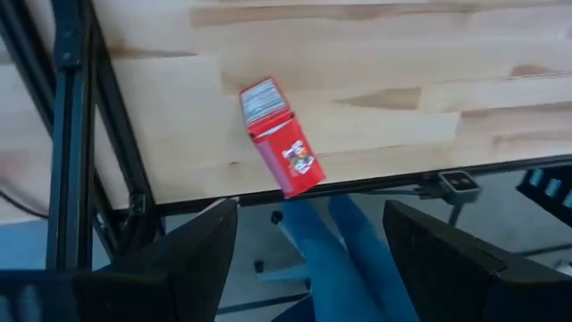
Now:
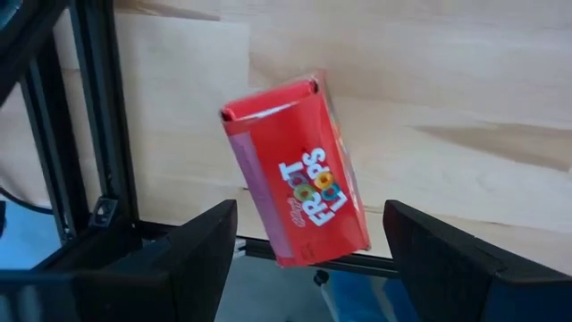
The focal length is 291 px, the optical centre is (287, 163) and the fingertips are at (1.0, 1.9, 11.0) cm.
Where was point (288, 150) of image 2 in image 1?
[285, 144]
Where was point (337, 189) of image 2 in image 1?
[309, 155]
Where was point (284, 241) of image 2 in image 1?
[289, 184]
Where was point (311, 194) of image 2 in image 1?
[298, 161]
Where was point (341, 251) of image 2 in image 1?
[314, 183]
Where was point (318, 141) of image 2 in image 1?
[297, 137]
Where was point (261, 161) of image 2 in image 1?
[274, 152]
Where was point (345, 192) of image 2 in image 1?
[312, 155]
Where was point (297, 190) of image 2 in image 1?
[292, 161]
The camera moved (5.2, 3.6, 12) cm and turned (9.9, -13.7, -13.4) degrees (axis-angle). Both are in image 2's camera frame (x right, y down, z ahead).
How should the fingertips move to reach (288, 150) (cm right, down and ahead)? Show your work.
In image 1: (285, 144)
Lens distortion: small
Without the rotation = (285, 144) rotated by (-9.9, 13.7, 13.4) degrees = (354, 203)
Disparity in x = 354 - 288 = 66 px
Pixels from centre = 354 - 287 = 67 px
Depth = (focal length · move right - pixels from centre · move ahead) / disparity = (291 · 5.2 - 67 · 12) / 66 = (1513.2 - 804) / 66 = 709.2 / 66 = 10.7 cm
Right of the camera = (x - centre x) · depth / focal length = (288 - 287) · 10.7 / 291 = 0.0 cm
Down from the camera = (y - centre y) · depth / focal length = (150 - 163) · 10.7 / 291 = -0.5 cm
Offset = (right, down, depth) - fingertips = (0.0, -0.5, 10.7) - (1.0, 1.9, 11.0) = (-1.0, -2.4, -0.3) cm
Between the fingers? no
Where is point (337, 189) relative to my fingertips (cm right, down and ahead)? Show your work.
In image 1: (309, 155)
Lens distortion: small
Without the rotation = (309, 155) rotated by (-9.9, 13.7, 13.4) degrees = (377, 220)
Disparity in x = 377 - 337 = 40 px
Pixels from centre = 377 - 287 = 90 px
Depth = (focal length · move right - pixels from centre · move ahead) / disparity = (291 · 5.2 - 90 · 12) / 40 = (1513.2 - 1080) / 40 = 433.2 / 40 = 10.8 cm
Right of the camera = (x - centre x) · depth / focal length = (337 - 287) · 10.8 / 291 = 1.9 cm
Down from the camera = (y - centre y) · depth / focal length = (189 - 163) · 10.8 / 291 = 1.0 cm
Offset = (right, down, depth) - fingertips = (1.9, 1.0, 10.8) - (1.0, 1.9, 11.0) = (0.9, -0.9, -0.2) cm
Between the fingers? yes
